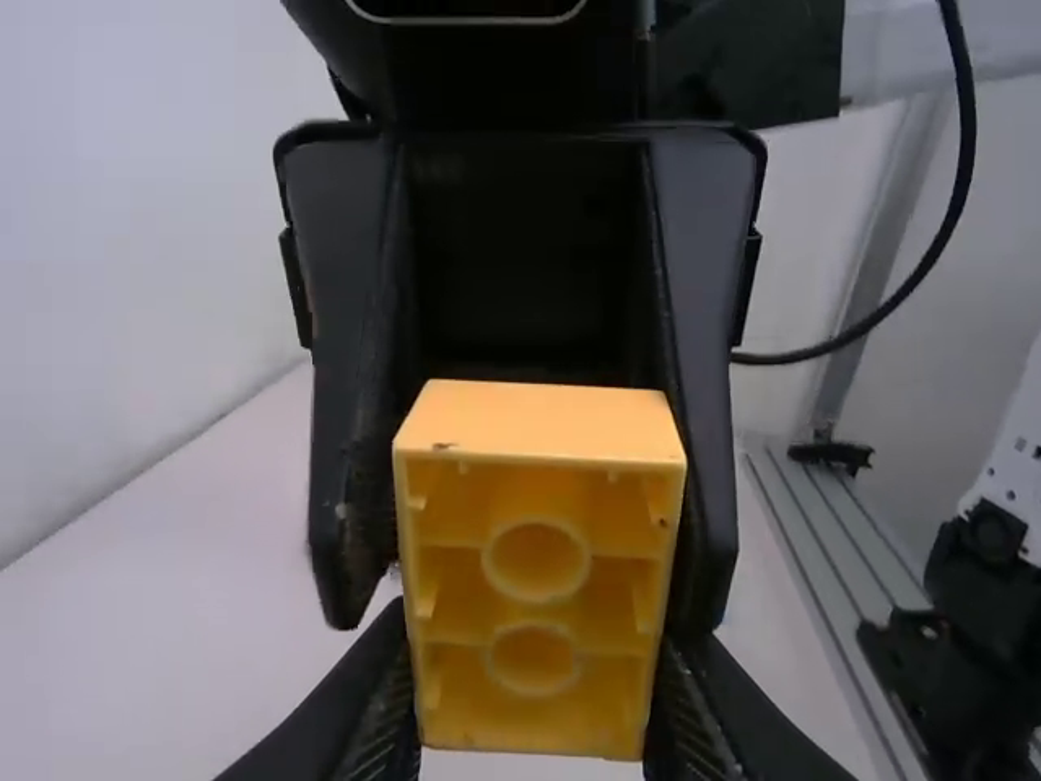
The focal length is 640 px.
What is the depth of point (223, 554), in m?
0.546
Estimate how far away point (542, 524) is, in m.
0.075
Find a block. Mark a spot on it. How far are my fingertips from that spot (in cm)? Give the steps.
Where the fingertips would meet: at (537, 627), depth ~ 9.5 cm
Block: at (540, 492), depth ~ 7.0 cm
Ahead = object depth - fingertip depth = 7.0 - 9.5 = -2.5 cm
Right of the fingertips ~ 0.0 cm
Down from the fingertips ~ -2.4 cm
Total distance = sqrt(ahead**2 + right**2 + down**2) = sqrt((-2.5)**2 + 0.0**2 + (-2.4)**2) = 3.5 cm
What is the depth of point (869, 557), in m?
0.671
